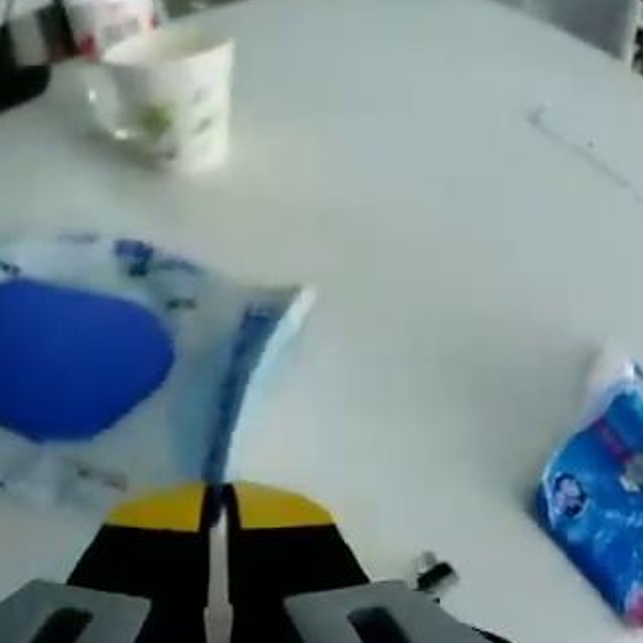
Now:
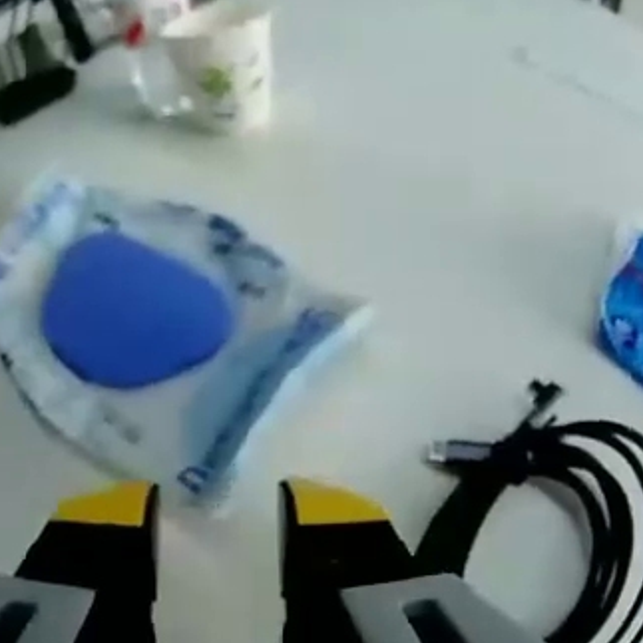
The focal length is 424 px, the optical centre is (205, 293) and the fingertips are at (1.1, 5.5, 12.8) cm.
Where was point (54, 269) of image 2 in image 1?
out of view
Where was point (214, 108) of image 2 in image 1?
[154, 145]
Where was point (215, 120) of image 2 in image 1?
[158, 158]
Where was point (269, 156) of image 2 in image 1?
[221, 200]
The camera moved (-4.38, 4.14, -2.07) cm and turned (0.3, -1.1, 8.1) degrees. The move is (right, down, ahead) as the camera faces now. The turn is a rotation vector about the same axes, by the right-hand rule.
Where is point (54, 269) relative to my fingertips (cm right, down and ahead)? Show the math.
In image 1: out of view, so can't triangulate
Estimated depth ≈ 22.9 cm
Right of the camera ≈ -8.6 cm
Down from the camera ≈ -1.3 cm
Offset = (right, down, depth) − fingertips = (-8.6, -1.3, 22.9) − (1.1, 5.5, 12.8) = (-9.7, -6.8, 10.1) cm
Between the fingers? no
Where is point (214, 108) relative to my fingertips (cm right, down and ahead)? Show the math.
In image 1: (154, 145)
Lens distortion: small
With the camera's turn undone = (154, 145) rotated by (-0.3, 1.1, -8.1) degrees = (142, 156)
Shift in x = 142 − 214 = -72 px
Pixels from centre = 142 − 205 = -63 px
Depth = (focal length × move right − pixels from centre × move ahead) / shift = (424 × (-4.38) − (-63) × (-2.07)) / (-72) = (-1857.12 − 130.41) / (-72) = -1987.53 / (-72) = 27.6 cm
Right of the camera ≈ 0.6 cm
Down from the camera ≈ -12.9 cm
Offset = (right, down, depth) − fingertips = (0.6, -12.9, 27.6) − (1.1, 5.5, 12.8) = (-0.5, -18.4, 14.8) cm
Between the fingers? no
